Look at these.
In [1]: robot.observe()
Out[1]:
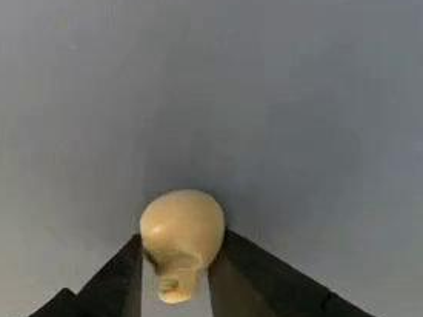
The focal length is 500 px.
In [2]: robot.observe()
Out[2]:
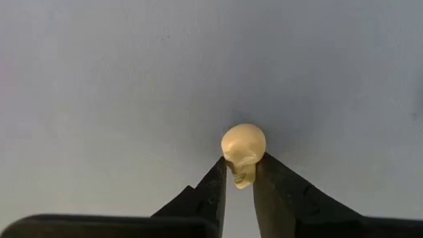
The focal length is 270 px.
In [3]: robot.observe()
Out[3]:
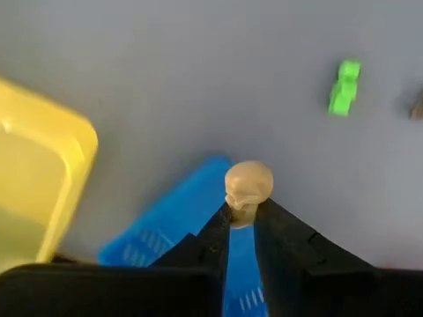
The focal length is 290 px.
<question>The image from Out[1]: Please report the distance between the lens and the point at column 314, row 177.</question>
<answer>9.8 cm</answer>
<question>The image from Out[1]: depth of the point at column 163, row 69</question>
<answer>8.9 cm</answer>
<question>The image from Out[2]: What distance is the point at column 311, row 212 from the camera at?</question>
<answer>6.1 cm</answer>
